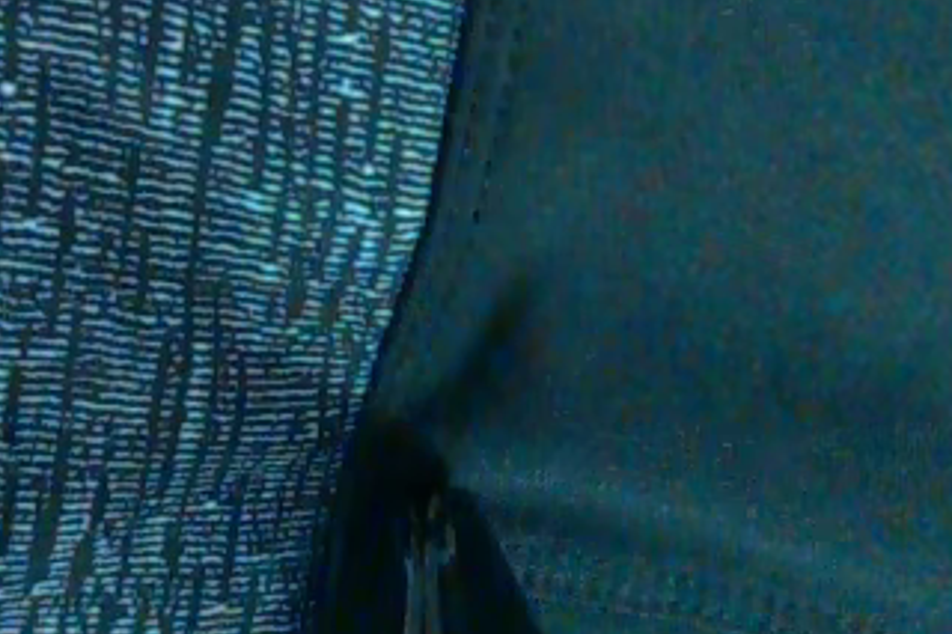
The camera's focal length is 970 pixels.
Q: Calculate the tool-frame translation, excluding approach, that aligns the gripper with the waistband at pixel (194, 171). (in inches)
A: 0.9 left, then 1.3 up
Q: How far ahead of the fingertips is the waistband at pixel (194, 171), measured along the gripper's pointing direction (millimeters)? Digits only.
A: 17
